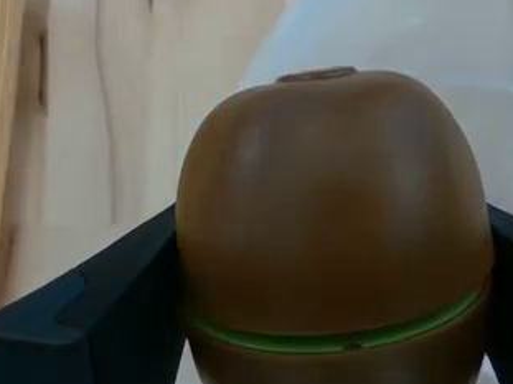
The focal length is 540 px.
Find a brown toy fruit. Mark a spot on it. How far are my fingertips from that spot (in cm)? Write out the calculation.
Where the fingertips would meet: pixel (323, 224), depth ≈ 11.0 cm
Brown toy fruit: pixel (337, 239), depth ≈ 7.0 cm
Ahead = object depth - fingertip depth = 7.0 - 11.0 = -4.0 cm
Right of the fingertips ≈ -0.2 cm
Down from the fingertips ≈ -0.5 cm
Straight-line distance = sqrt(ahead^2 + right^2 + down^2) = sqrt((-4.0)^2 + (-0.2)^2 + (-0.5)^2) = 4.0 cm
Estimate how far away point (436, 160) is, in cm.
7.5
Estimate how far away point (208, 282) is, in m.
0.076
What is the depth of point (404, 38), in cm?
16.5
